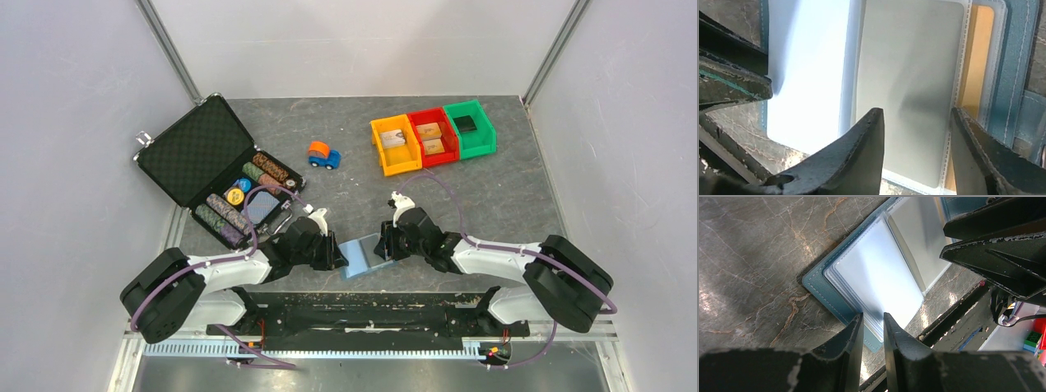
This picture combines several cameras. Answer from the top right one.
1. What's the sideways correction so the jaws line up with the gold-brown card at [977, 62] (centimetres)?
3 centimetres right
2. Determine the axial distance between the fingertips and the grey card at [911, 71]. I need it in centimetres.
2 centimetres
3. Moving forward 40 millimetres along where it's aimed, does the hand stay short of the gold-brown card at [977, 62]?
No
